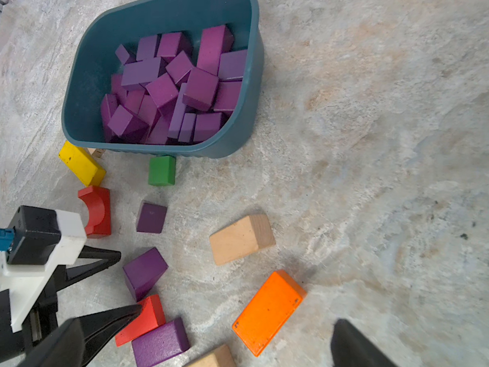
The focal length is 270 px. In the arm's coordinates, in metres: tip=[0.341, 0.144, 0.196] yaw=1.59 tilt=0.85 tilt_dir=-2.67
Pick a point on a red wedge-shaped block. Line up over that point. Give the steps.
Red wedge-shaped block: at (142, 320)
Where the gripper would land: (296, 292)
Offset right in the picture ≈ -0.171 m
Offset up in the picture ≈ -0.036 m
Picture right, in the arm's axes = (cos(yaw), sin(yaw)) = (cos(1.59), sin(1.59)) = (-0.019, 1.000)
Picture up, in the arm's axes = (-sin(yaw), cos(yaw)) = (-1.000, -0.019)
Move = offset right × picture right + offset up × picture up = -0.171 × (-0.019, 1.000) + (-0.036) × (-1.000, -0.019) = (0.039, -0.170) m
New position = tip + move = (0.341, 0.144) + (0.039, -0.170) = (0.380, -0.026) m
Length of the move = √(0.039² + (-0.170)²) = 0.174 m
Lined up before the move (within 0.02 m)? 0.174 ≥ 0.02, so no
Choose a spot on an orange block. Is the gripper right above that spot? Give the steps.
Orange block: at (269, 312)
Where the gripper would land: (296, 292)
Offset right in the picture ≈ -0.024 m
Offset up in the picture ≈ -0.016 m
Picture right, in the arm's axes = (cos(yaw), sin(yaw)) = (cos(1.59), sin(1.59)) = (-0.019, 1.000)
Picture up, in the arm's axes = (-sin(yaw), cos(yaw)) = (-1.000, -0.019)
Move = offset right × picture right + offset up × picture up = -0.024 × (-0.019, 1.000) + (-0.016) × (-1.000, -0.019) = (0.016, -0.024) m
New position = tip + move = (0.341, 0.144) + (0.016, -0.024) = (0.357, 0.120) m
Length of the move = √(0.016² + (-0.024)²) = 0.029 m
Lined up (within 0.02 m)? 0.029 ≥ 0.02, so no
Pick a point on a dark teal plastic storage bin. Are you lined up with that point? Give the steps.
Dark teal plastic storage bin: at (161, 14)
Where the gripper would land: (296, 292)
Offset right in the picture ≈ -0.120 m
Offset up in the picture ≈ 0.272 m
Picture right, in the arm's axes = (cos(yaw), sin(yaw)) = (cos(1.59), sin(1.59)) = (-0.019, 1.000)
Picture up, in the arm's axes = (-sin(yaw), cos(yaw)) = (-1.000, -0.019)
Move = offset right × picture right + offset up × picture up = -0.120 × (-0.019, 1.000) + 0.272 × (-1.000, -0.019) = (-0.270, -0.125) m
New position = tip + move = (0.341, 0.144) + (-0.270, -0.125) = (0.071, 0.019) m
Length of the move = √((-0.270)² + (-0.125)²) = 0.298 m
Lined up (within 0.02 m)? 0.298 ≥ 0.02, so no
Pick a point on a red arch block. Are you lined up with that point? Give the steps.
Red arch block: at (96, 210)
Where the gripper would land: (296, 292)
Offset right in the picture ≈ -0.257 m
Offset up in the picture ≈ 0.083 m
Picture right, in the arm's axes = (cos(yaw), sin(yaw)) = (cos(1.59), sin(1.59)) = (-0.019, 1.000)
Picture up, in the arm's axes = (-sin(yaw), cos(yaw)) = (-1.000, -0.019)
Move = offset right × picture right + offset up × picture up = -0.257 × (-0.019, 1.000) + 0.083 × (-1.000, -0.019) = (-0.078, -0.259) m
New position = tip + move = (0.341, 0.144) + (-0.078, -0.259) = (0.263, -0.115) m
Length of the move = √((-0.078)² + (-0.259)²) = 0.270 m
Lined up (within 0.02 m)? 0.270 ≥ 0.02, so no
